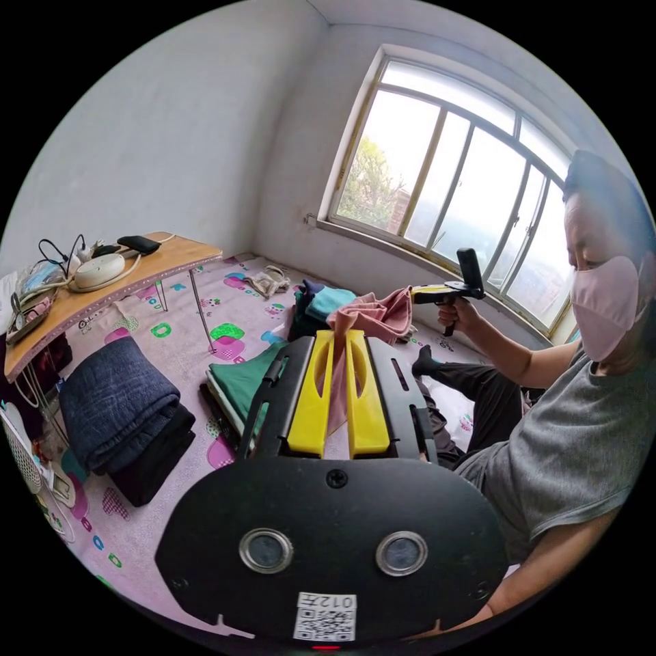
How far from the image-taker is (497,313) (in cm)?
133.8

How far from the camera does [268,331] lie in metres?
1.017

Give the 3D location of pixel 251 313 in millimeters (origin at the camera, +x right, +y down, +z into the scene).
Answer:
(-470, -124, 1094)

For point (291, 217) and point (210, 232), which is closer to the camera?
point (210, 232)

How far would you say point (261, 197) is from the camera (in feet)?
5.108

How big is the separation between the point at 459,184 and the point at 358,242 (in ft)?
3.655

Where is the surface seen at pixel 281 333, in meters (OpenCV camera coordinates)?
(-0.263, -0.010, 1.039)

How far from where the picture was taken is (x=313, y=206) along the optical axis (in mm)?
1474

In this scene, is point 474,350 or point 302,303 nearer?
point 302,303

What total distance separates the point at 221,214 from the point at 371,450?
187.7 cm

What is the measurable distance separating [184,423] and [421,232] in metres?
2.028

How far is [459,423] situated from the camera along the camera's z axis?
32.64 inches

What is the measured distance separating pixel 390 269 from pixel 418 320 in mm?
539

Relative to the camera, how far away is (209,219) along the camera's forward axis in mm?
1224

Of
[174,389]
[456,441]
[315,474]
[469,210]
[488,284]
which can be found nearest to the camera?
[315,474]

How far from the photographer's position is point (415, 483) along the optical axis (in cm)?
4.4

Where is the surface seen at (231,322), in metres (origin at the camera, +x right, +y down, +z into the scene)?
(-0.545, -0.070, 0.987)

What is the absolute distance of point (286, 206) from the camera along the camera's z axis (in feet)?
5.048

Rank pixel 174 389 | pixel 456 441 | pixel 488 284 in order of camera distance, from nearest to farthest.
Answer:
pixel 174 389
pixel 456 441
pixel 488 284

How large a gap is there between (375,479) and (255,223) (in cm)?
218.7

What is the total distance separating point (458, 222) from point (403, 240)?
1.874 ft

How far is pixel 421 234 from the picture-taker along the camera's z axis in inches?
59.37

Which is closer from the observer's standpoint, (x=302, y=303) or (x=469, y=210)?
(x=302, y=303)
